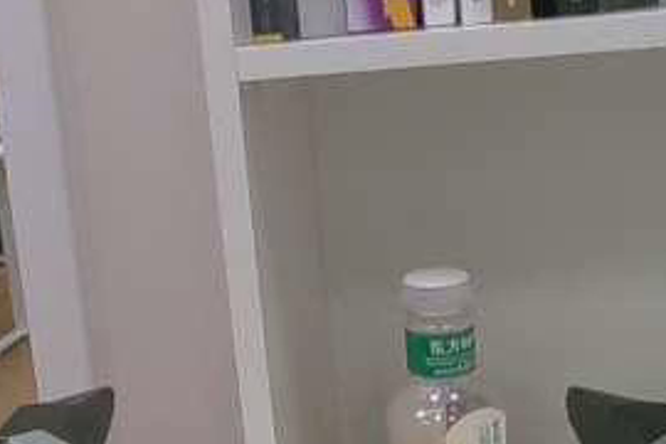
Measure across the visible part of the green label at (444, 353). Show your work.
Actual size ≈ 3.8 cm
Endpoints: (408, 355), (475, 353)
Size in the image = √((475 - 408)² + (355 - 353)²) = 67 px
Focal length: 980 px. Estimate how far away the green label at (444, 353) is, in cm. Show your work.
Depth = focal length · actual size / size in the image = 980 · 3.8 / 67 = 55.6 cm
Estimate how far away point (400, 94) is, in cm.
74.2
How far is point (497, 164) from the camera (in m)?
0.739
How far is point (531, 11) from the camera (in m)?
0.533
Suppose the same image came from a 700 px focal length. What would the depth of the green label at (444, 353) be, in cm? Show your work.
Depth = focal length · actual size / size in the image = 700 · 3.8 / 67 = 39.7 cm
